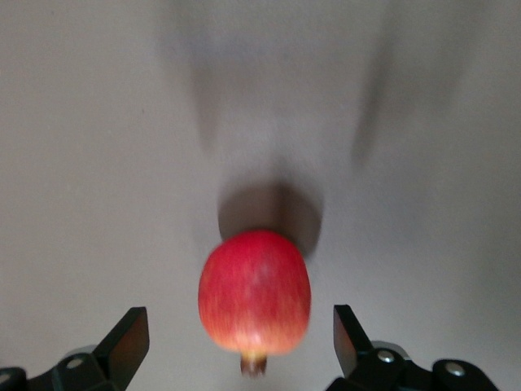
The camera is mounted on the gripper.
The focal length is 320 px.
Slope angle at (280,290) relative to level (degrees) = 56
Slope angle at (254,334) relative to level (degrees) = 20
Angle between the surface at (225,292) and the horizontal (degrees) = 49
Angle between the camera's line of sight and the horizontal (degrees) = 58
